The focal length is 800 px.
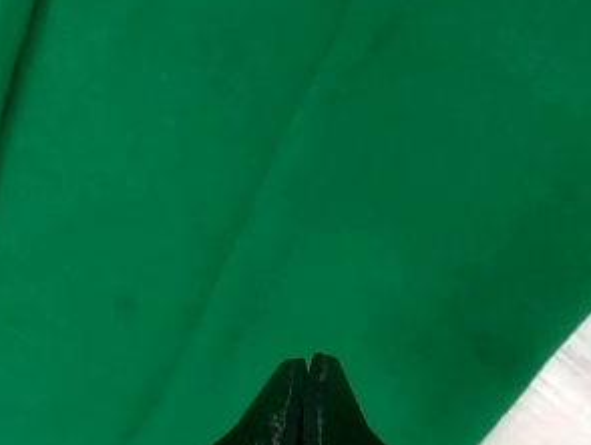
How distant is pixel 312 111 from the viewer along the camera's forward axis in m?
0.169

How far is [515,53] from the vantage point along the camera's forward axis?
15.2 centimetres

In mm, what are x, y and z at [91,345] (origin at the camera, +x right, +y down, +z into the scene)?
(-53, 32, 210)

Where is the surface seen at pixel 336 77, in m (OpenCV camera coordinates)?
(0.009, -0.029, 0.164)

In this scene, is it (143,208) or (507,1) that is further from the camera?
(143,208)

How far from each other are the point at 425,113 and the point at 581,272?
0.155 ft

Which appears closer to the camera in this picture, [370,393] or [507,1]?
[507,1]

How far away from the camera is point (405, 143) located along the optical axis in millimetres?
166

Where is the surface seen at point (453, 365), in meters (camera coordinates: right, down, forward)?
(0.037, 0.033, 0.182)

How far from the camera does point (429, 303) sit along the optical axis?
17.7cm

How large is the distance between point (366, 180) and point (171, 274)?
0.055m

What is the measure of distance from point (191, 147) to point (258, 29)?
0.031m

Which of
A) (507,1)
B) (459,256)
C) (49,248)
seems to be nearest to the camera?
(507,1)

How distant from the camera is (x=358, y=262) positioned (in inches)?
7.04

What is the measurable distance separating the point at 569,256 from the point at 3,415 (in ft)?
0.537

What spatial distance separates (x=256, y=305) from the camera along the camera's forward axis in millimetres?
191

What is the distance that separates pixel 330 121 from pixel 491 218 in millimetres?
39

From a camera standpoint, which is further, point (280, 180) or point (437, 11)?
point (280, 180)

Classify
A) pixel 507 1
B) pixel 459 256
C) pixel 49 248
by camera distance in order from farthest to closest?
pixel 49 248, pixel 459 256, pixel 507 1

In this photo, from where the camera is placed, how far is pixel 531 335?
173 millimetres

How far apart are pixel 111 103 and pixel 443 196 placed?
76 millimetres

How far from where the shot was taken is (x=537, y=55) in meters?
0.151

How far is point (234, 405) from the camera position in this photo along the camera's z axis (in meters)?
0.205
